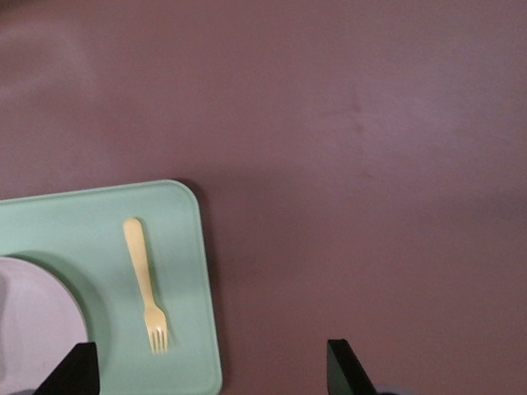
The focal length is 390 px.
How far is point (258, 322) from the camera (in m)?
0.45
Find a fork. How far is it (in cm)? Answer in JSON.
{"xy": [145, 283], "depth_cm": 45.3}
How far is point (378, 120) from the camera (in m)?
0.40
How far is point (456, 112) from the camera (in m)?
0.39
